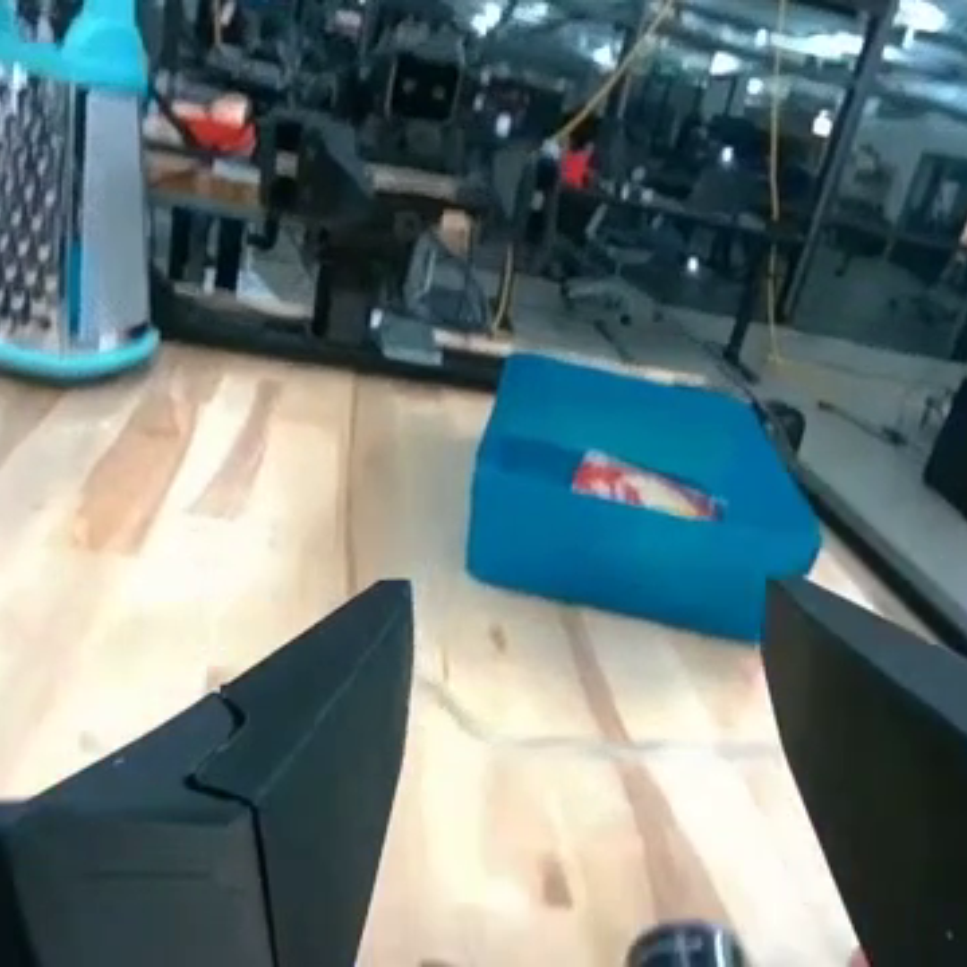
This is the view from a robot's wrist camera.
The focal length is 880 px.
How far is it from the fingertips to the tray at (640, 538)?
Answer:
Roughly 33.5 centimeters.
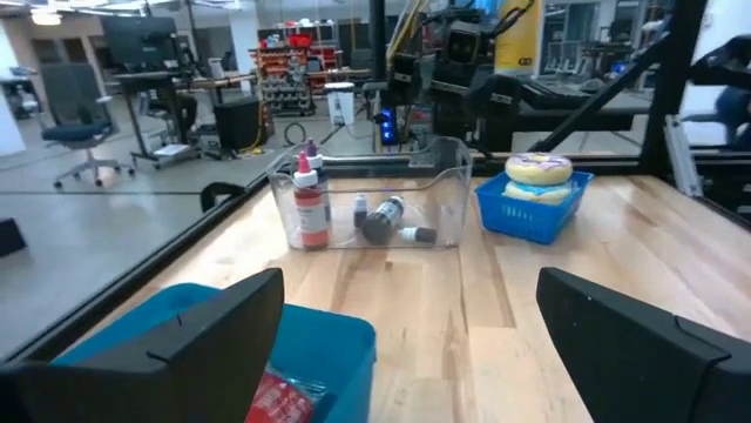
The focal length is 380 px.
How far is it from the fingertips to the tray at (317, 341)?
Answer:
Roughly 18.6 centimeters.
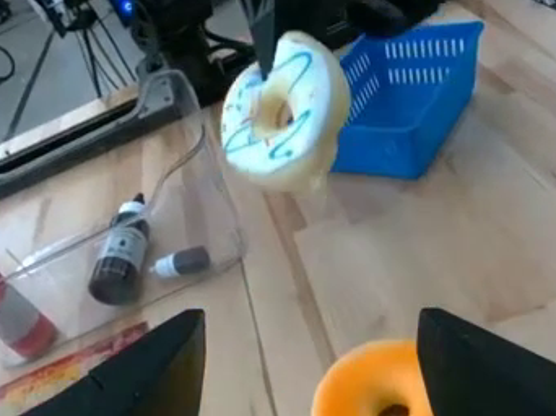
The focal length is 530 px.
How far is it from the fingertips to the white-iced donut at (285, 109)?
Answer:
Roughly 19.5 centimeters.
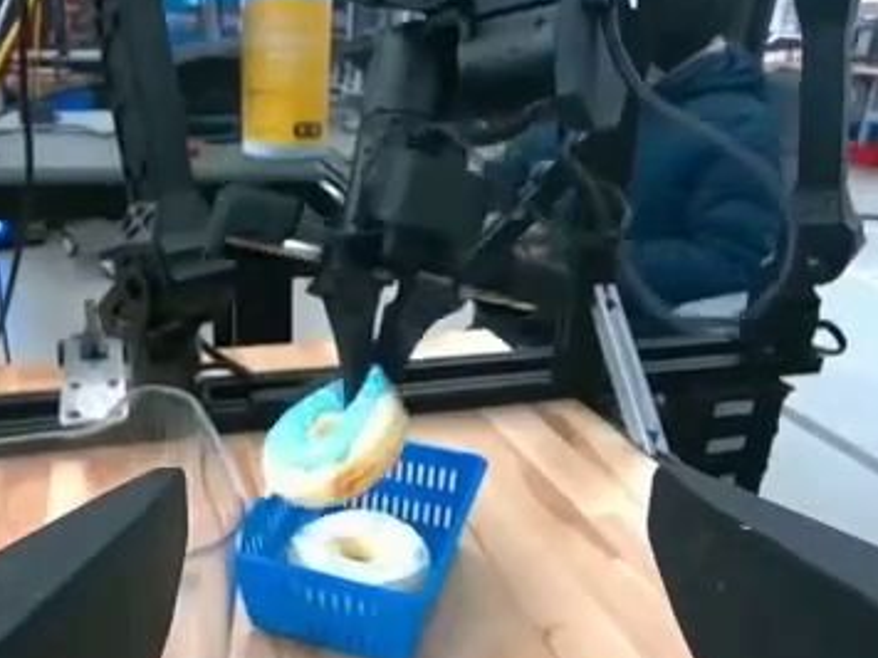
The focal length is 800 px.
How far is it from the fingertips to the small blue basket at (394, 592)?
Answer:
Roughly 29.7 centimeters.
